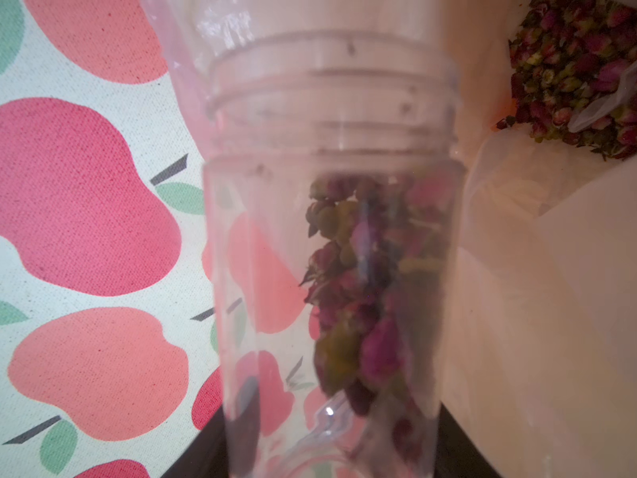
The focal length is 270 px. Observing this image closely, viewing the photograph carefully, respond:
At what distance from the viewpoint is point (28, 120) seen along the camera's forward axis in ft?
0.78

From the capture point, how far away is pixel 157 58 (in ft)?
0.86

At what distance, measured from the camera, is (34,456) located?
0.32m

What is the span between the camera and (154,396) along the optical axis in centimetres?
36.0

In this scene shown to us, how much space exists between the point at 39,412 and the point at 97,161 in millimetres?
261

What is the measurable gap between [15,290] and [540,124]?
0.49 m

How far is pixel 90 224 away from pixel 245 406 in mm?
290

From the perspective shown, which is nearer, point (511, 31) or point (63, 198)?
point (511, 31)

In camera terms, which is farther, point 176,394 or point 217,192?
point 176,394

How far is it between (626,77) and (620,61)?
0.047 feet

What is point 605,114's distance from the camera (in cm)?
17.1

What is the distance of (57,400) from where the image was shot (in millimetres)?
309

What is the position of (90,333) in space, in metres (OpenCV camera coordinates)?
(-0.246, 0.096, 0.305)

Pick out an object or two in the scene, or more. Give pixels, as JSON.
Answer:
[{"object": "tipped jar", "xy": [327, 247]}]

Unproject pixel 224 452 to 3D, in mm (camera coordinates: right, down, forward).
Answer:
(-23, 49, 67)

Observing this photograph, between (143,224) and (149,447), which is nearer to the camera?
(143,224)

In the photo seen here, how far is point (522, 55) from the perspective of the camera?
20.8cm

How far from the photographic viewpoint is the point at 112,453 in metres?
0.35
